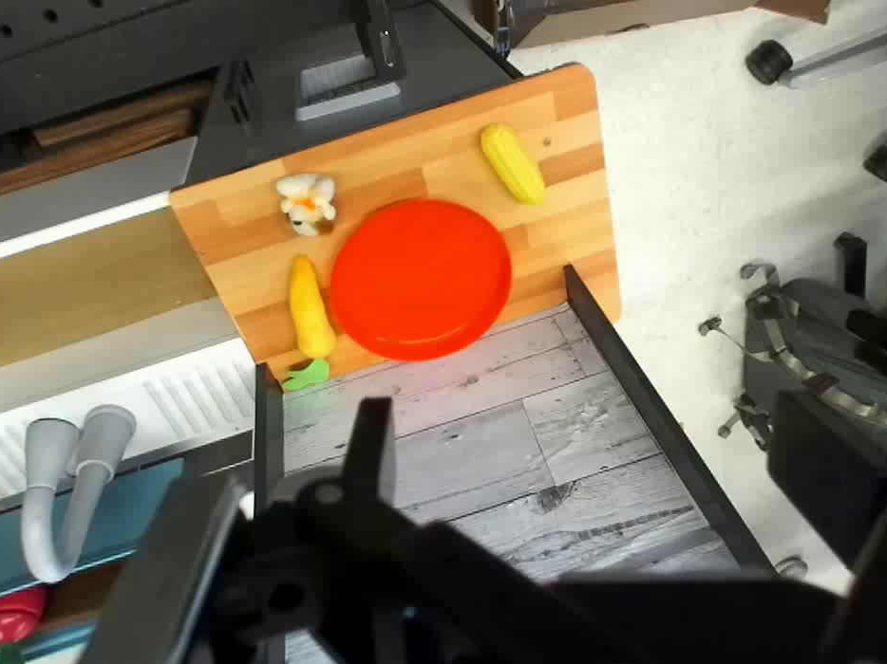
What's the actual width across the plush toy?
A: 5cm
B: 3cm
A
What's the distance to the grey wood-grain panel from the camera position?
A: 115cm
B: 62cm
B
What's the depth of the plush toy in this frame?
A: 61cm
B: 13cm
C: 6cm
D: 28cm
A
